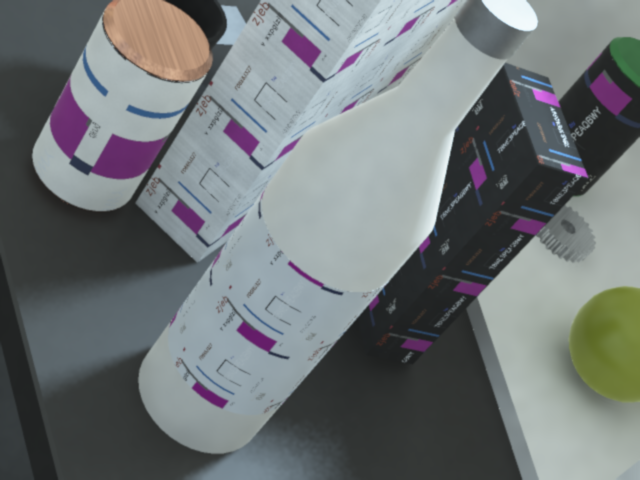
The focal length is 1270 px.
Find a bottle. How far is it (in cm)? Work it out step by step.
Location: (322, 241)
Edges: (283, 163), (401, 264)
Span in pixels = √((401 - 283)² + (264 - 163)²) = 155 px
Physical span ≈ 7.4 cm
Distance = focal length × physical span / span in pixels = 1270 × 7.4 / 155 = 60.6 cm
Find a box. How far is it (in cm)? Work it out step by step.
Location: (479, 212)
Edges: (371, 355), (558, 104)
Span in pixels = √((558 - 371)² + (355 - 104)²) = 313 px
Physical span ≈ 19.7 cm
Distance = focal length × physical span / span in pixels = 1270 × 19.7 / 313 = 79.9 cm
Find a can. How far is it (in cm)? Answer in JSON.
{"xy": [605, 108], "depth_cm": 96.0}
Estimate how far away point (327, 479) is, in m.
0.723
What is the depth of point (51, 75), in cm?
82.5
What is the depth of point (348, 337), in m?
0.808
